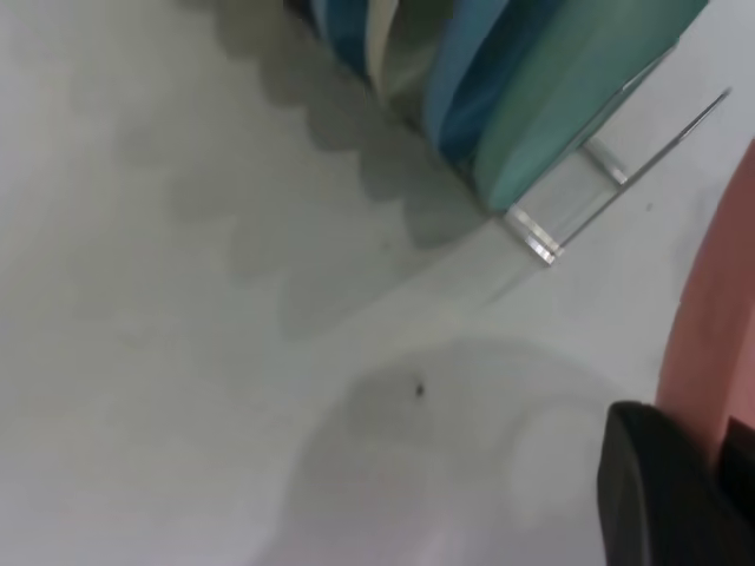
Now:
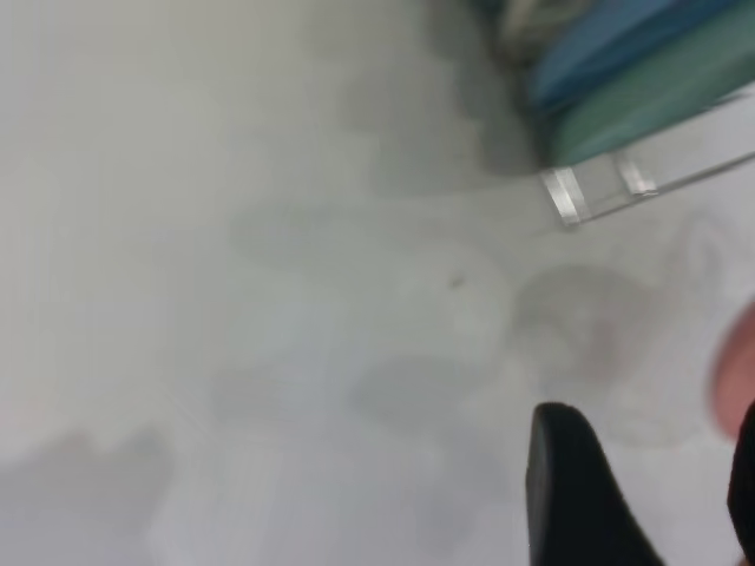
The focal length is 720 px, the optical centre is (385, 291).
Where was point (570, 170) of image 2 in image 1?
[530, 200]
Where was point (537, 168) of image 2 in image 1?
[486, 216]
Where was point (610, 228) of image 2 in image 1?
[602, 240]
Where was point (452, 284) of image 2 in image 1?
[420, 390]
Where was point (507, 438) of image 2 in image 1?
[544, 536]
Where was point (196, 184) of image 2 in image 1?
[90, 414]
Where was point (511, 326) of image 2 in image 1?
[508, 405]
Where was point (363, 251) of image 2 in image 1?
[301, 400]
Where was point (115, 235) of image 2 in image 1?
[15, 505]
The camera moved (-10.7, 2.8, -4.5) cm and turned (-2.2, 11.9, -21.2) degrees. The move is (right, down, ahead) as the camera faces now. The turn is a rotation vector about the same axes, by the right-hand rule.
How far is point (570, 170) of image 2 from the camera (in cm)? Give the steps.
Match in image 1: (530, 200)
Lens distortion: small
With the camera's turn undone = (530, 200) rotated by (2.2, -11.9, 21.2) degrees = (410, 205)
Shift in x = 410 - 570 = -160 px
Pixels from centre = 410 - 385 = 25 px
Depth = (focal length * move right - pixels from centre * move ahead) / shift = (720 * (-10.7) - 25 * (-4.5)) / (-160) = (-7704 - (-112.5)) / (-160) = -7591.5 / (-160) = 47.4 cm
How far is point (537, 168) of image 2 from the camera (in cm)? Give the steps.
Match in image 1: (486, 216)
Lens distortion: small
With the camera's turn undone = (486, 216) rotated by (2.2, -11.9, 21.2) degrees = (364, 204)
Shift in x = 364 - 537 = -173 px
Pixels from centre = 364 - 385 = -21 px
Depth = (focal length * move right - pixels from centre * move ahead) / shift = (720 * (-10.7) - (-21) * (-4.5)) / (-173) = (-7704 - 94.5) / (-173) = -7798.5 / (-173) = 45.1 cm
